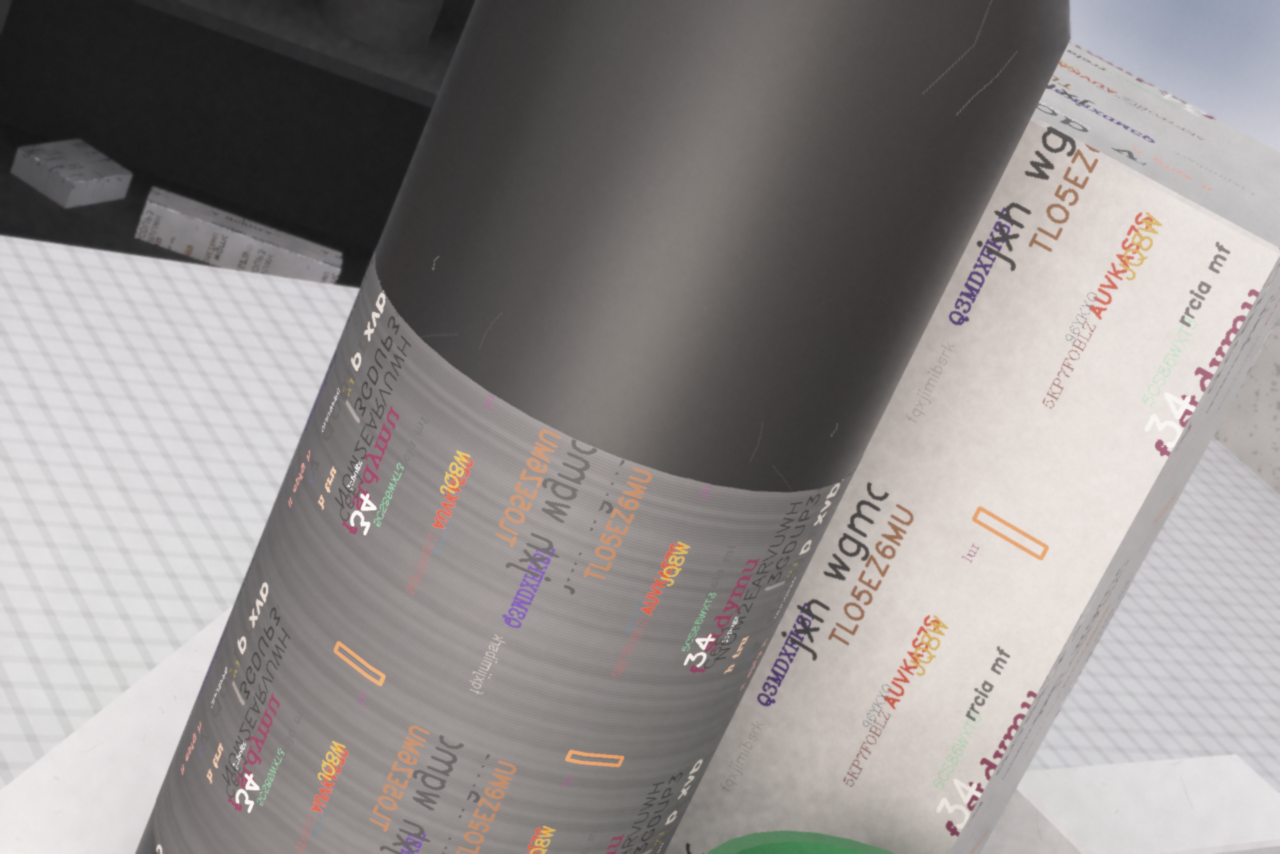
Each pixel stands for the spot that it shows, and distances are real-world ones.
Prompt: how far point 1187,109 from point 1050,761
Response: About 0.855 m

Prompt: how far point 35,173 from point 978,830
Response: About 2.051 m

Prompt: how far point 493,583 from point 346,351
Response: About 0.048 m

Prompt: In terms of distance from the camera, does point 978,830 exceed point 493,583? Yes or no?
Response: Yes

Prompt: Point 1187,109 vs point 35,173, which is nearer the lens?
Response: Point 1187,109

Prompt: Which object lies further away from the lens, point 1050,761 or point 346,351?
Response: Point 1050,761

